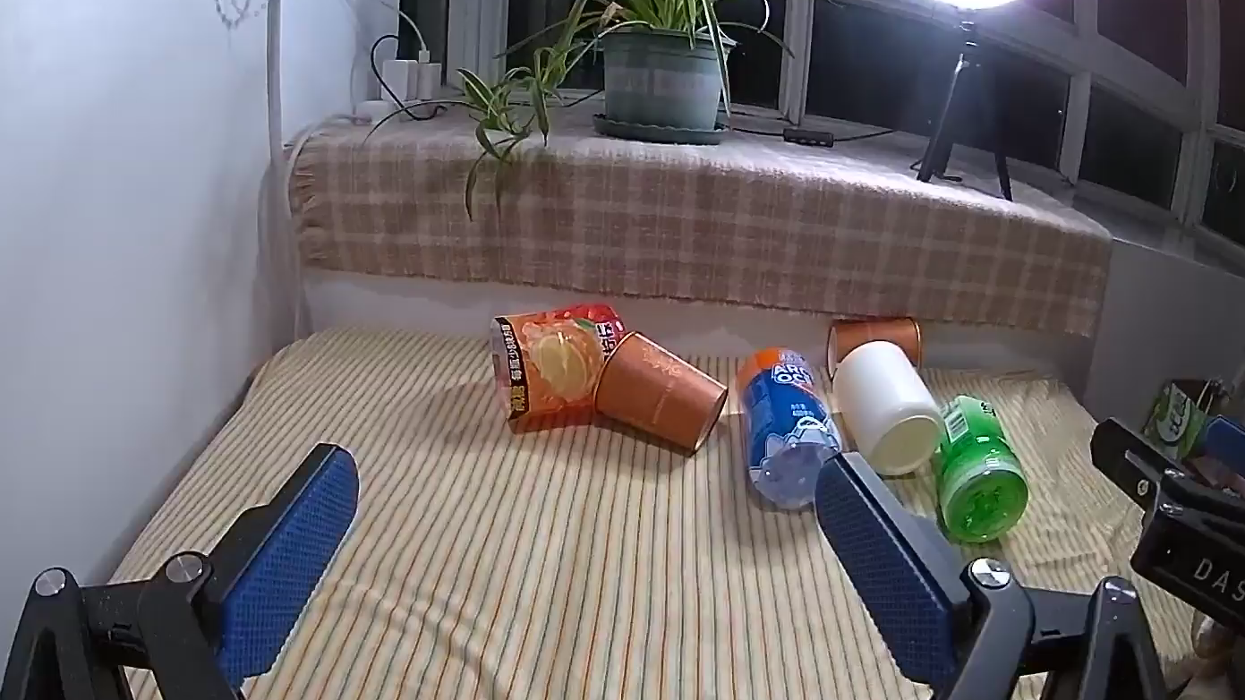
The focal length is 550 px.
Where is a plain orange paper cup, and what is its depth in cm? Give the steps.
Location: (656, 393)
Edge pixels: (605, 366), (715, 421)
Size in pixels = √((715 − 605)² + (421 − 366)²) = 123 px
True size ≈ 9.0 cm
Depth = focal length × true size ÷ size in pixels = 550 × 9.0 ÷ 123 = 40.2 cm
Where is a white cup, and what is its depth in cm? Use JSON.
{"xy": [889, 402], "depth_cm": 35.4}
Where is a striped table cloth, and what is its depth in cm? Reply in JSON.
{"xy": [544, 608], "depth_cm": 26.6}
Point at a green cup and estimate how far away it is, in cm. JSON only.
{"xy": [978, 469], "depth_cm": 27.9}
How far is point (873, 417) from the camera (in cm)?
35.9
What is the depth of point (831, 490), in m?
0.09
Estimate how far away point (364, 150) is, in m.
0.48
